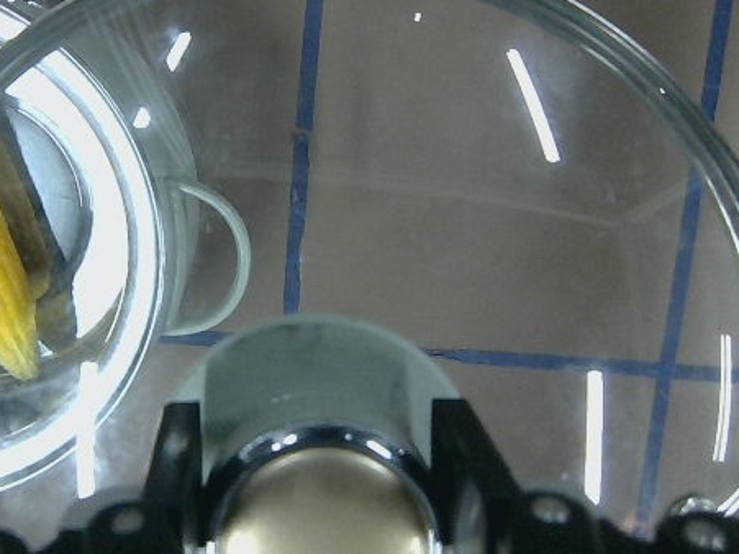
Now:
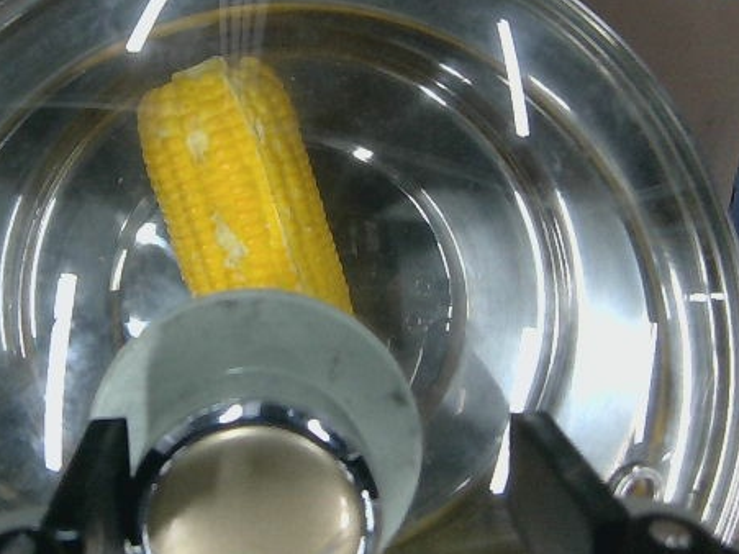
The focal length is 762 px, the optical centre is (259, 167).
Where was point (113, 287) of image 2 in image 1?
out of view
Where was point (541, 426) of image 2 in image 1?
on the gripper
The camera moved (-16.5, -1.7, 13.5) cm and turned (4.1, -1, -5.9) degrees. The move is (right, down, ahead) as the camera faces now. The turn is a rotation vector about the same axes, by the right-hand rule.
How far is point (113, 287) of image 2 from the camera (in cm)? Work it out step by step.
Match in image 1: out of view, so can't triangulate
Depth by eye ≈ 28.4 cm
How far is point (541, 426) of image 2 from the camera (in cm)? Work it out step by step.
Match in image 1: it moves with the camera, so can't triangulate
Depth by eye ≈ 14.0 cm
